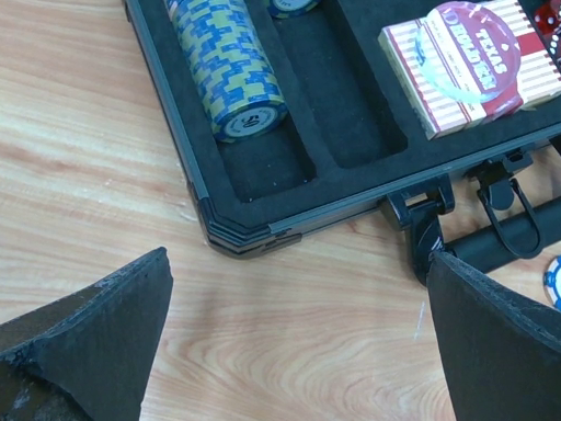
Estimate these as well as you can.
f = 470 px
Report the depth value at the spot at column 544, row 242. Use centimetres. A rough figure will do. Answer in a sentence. The spot at column 544, row 242 sits 26 centimeters from the camera.
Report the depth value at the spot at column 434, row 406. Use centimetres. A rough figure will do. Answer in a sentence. The spot at column 434, row 406 sits 25 centimeters from the camera.
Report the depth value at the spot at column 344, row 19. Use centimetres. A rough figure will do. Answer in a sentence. The spot at column 344, row 19 sits 26 centimeters from the camera.
